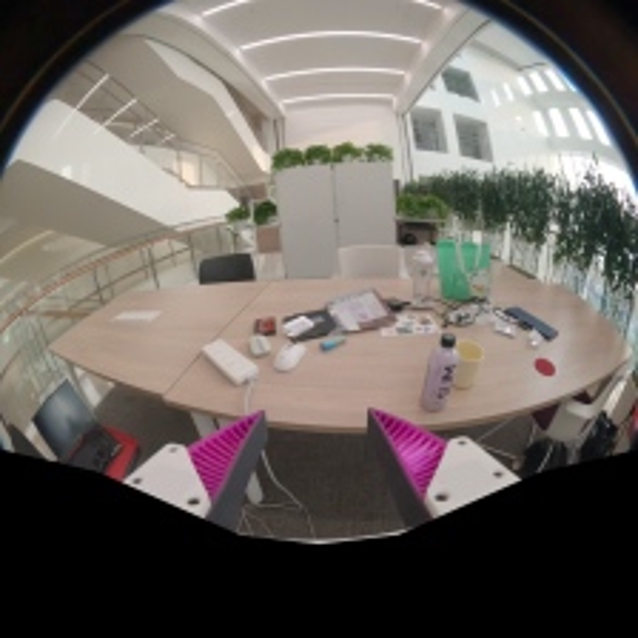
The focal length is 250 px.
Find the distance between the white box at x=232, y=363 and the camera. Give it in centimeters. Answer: 65.8
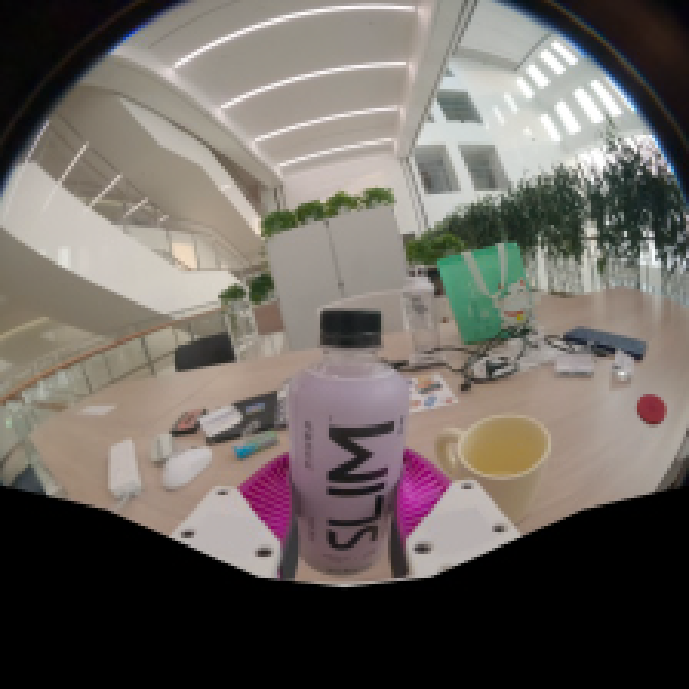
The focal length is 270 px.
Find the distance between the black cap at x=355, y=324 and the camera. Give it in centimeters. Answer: 10.2
